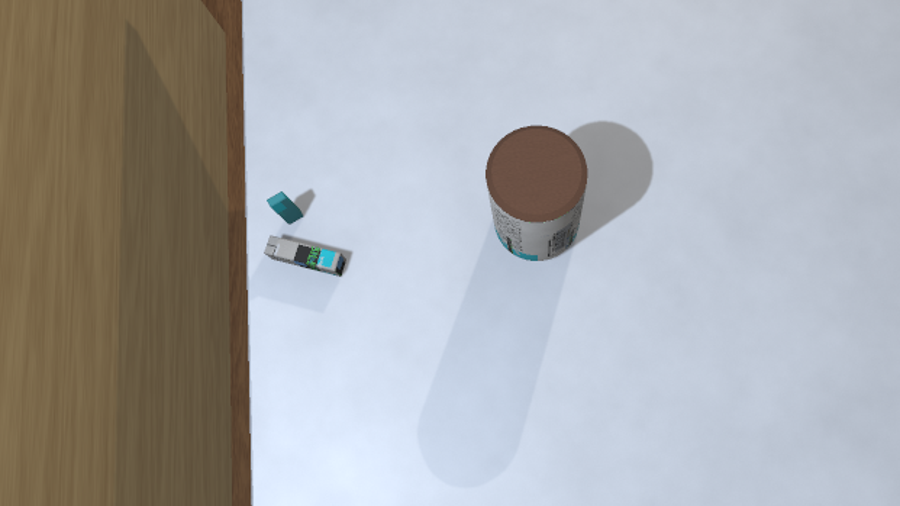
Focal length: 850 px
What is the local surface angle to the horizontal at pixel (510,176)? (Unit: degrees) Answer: 0°
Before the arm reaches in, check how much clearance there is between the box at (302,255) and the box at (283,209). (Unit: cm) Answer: 1.5 centimetres
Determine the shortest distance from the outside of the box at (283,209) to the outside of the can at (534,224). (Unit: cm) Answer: 15.0 centimetres
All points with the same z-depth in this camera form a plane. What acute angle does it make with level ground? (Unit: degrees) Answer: 14°
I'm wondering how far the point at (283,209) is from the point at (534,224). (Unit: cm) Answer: 20.6 centimetres
